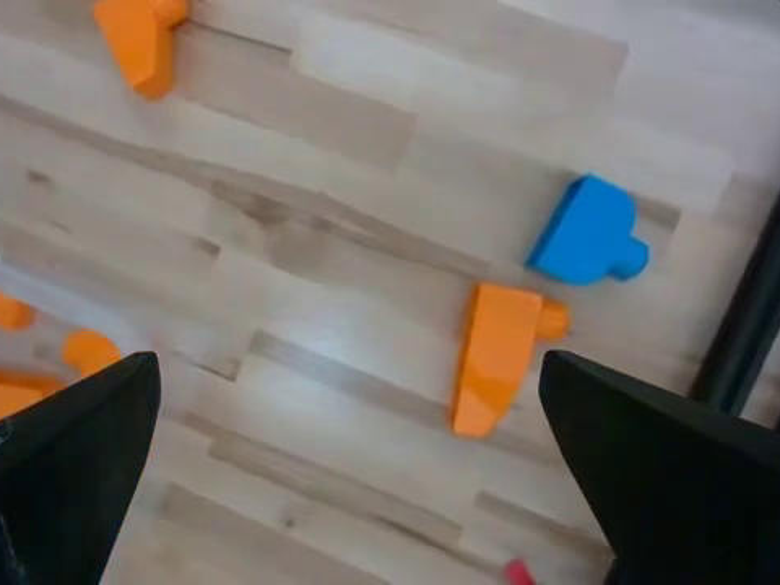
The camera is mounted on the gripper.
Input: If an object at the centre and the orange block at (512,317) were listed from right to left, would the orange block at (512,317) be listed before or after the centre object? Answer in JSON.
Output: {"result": "before"}
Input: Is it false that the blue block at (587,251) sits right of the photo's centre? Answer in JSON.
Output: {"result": "no"}
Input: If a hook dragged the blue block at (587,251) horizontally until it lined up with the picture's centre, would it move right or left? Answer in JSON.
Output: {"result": "left"}
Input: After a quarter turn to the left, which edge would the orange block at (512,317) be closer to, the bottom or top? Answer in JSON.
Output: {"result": "top"}
